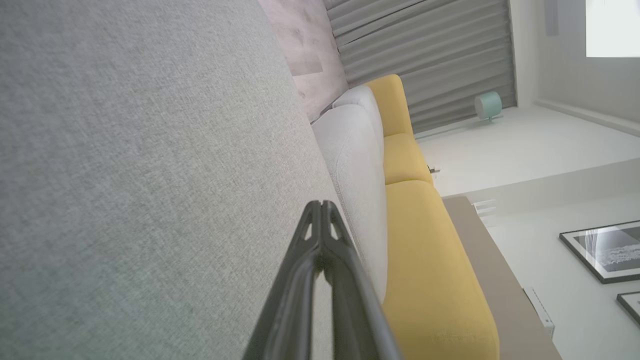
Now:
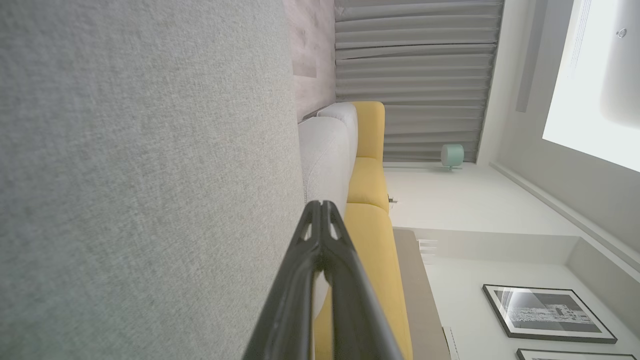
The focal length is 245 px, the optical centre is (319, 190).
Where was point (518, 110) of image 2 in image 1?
[550, 34]
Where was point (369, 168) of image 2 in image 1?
[400, 144]
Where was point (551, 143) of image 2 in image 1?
[596, 59]
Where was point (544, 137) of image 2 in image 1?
[587, 54]
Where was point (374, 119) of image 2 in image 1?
[393, 93]
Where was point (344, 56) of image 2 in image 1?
[345, 41]
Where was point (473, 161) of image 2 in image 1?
[513, 104]
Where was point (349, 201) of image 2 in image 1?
[387, 182]
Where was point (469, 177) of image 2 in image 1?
[513, 123]
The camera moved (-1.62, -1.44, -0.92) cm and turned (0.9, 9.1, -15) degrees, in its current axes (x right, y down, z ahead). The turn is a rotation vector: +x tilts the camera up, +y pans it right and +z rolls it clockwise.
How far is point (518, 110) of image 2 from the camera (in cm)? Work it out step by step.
In image 1: (550, 34)
Lens distortion: too large to triangulate
Estimated depth ≈ 296.5 cm
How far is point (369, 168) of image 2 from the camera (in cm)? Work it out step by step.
In image 1: (400, 144)
Lens distortion: small
With the camera's turn undone = (400, 144) rotated by (-0.9, -9.1, 15) degrees = (367, 166)
Shift in x = 367 − 369 = -2 px, too small to triangulate
Estimated depth ≈ 248.1 cm
